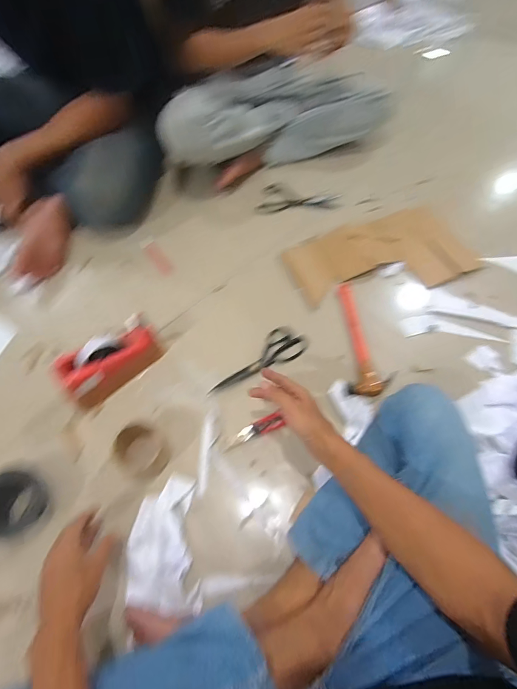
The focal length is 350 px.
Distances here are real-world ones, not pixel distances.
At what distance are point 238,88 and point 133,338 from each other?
809mm

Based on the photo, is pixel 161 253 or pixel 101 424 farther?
pixel 161 253

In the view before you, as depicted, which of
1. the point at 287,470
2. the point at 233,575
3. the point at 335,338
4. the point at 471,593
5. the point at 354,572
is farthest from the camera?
the point at 335,338

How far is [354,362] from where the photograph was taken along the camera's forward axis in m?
0.73

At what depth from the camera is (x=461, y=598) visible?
14.69 inches

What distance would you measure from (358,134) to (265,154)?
0.29 metres

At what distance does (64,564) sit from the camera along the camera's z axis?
456 mm

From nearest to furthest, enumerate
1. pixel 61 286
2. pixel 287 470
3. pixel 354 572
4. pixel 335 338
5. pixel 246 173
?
pixel 354 572
pixel 287 470
pixel 335 338
pixel 61 286
pixel 246 173

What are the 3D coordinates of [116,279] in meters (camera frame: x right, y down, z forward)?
(-0.343, -0.157, 0.855)

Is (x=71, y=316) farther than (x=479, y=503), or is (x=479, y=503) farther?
(x=71, y=316)

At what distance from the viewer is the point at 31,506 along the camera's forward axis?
0.57 metres

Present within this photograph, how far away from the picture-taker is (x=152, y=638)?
467mm

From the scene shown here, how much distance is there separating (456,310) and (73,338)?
2.831ft

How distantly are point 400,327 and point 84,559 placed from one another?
2.354 feet

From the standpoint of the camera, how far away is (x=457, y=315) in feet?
2.62

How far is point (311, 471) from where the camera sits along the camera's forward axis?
0.63 metres

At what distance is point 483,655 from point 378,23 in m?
2.23

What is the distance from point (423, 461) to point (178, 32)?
1.23 m

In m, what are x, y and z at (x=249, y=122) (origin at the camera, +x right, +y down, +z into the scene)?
(-0.024, -0.619, 0.986)

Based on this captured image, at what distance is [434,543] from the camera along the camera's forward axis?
0.40m

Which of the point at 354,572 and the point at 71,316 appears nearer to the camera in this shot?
the point at 354,572

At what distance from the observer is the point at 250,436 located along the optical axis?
0.66 metres

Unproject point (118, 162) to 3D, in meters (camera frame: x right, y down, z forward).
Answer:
(-0.346, -0.447, 0.872)
